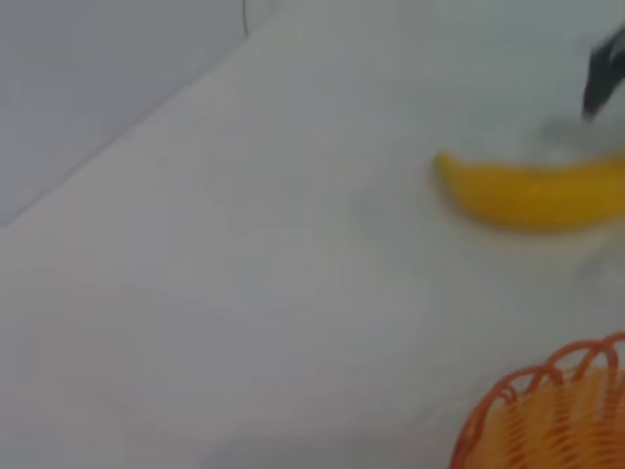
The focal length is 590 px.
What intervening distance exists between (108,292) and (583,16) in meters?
0.544

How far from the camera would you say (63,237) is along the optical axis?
41.3 centimetres

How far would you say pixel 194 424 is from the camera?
0.307 meters

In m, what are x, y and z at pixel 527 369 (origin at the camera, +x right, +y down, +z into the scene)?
(0.114, 0.068, 0.308)

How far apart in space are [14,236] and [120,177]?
87 mm

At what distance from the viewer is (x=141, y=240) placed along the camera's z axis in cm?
40.8

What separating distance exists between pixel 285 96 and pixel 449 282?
252 mm

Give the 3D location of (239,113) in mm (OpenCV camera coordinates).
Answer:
(-58, -107, 518)

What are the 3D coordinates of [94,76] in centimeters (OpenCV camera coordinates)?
(-15.3, -11.6, 43.3)

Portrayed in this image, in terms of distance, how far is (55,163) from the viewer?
1.423 ft

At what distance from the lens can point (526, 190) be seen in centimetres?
38.6

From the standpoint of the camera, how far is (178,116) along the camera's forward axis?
518 millimetres

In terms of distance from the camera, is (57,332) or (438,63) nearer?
(57,332)

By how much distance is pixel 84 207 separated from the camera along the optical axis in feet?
1.429

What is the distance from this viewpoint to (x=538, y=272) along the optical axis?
1.224ft

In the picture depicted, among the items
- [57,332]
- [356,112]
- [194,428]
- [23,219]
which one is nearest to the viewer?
[194,428]

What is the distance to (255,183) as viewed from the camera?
449mm

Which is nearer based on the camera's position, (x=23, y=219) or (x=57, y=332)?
(x=57, y=332)

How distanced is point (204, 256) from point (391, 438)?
170mm

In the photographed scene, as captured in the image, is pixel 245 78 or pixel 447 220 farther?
pixel 245 78

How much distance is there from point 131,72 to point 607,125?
380 mm

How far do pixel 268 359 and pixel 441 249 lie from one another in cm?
13.8

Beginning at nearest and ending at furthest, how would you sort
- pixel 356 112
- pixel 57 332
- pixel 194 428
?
pixel 194 428 < pixel 57 332 < pixel 356 112
